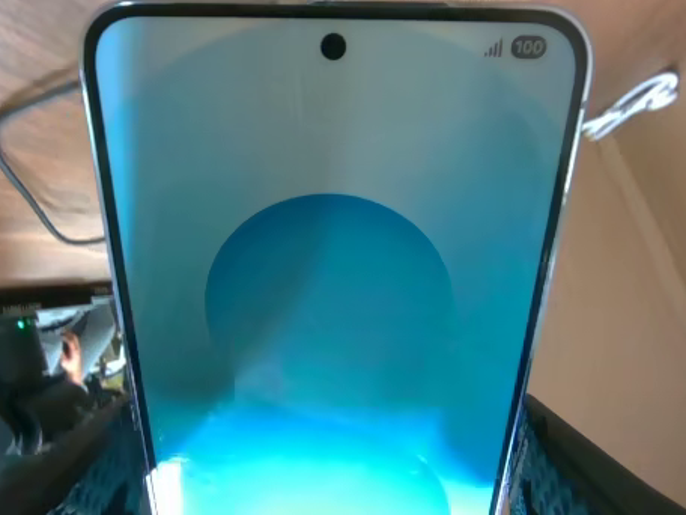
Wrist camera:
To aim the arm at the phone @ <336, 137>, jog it 2 mm right and 55 mm up.
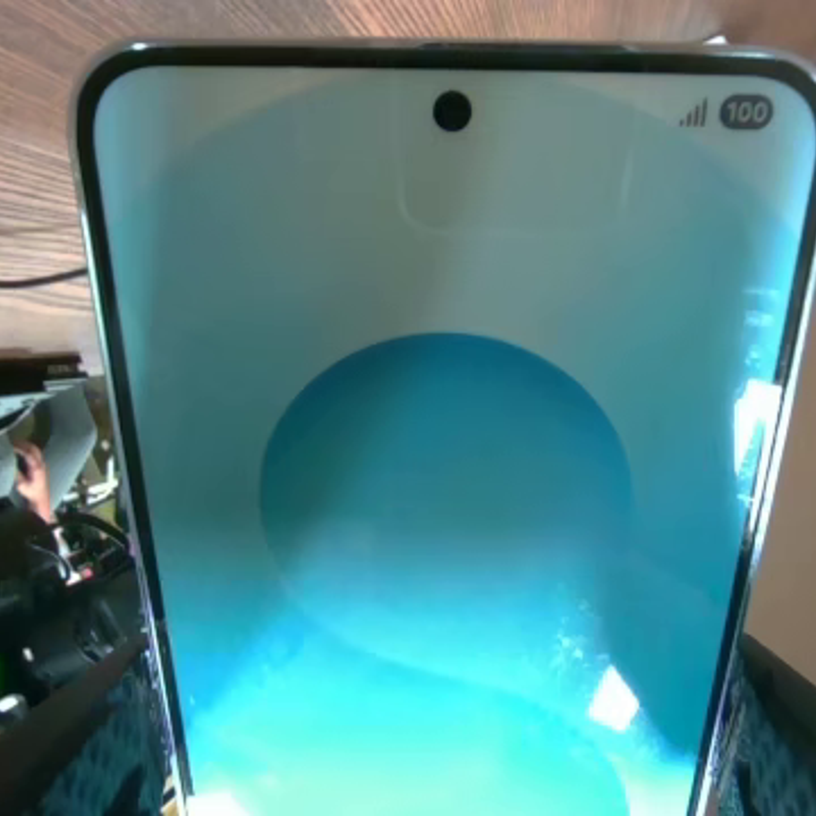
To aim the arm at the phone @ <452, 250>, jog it 1 mm right and 55 mm up.
